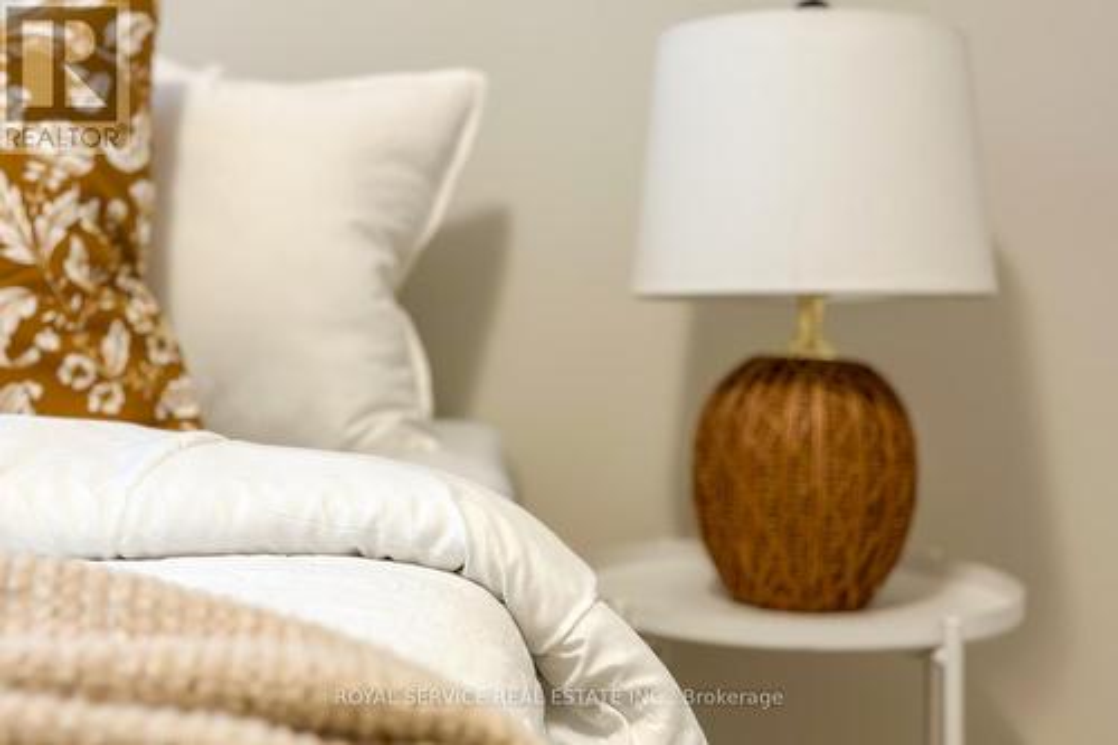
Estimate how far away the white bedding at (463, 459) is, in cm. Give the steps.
Endpoints: (411, 458), (514, 498)
Actual size: about 10.7 cm
Apparent size = sqrt((514 - 411)^2 + (498 - 458)^2) = 110 px
Focal length: about 1400 px
Depth = focal length * actual size / apparent size = 1400 * 10.7 / 110 = 136.2 cm
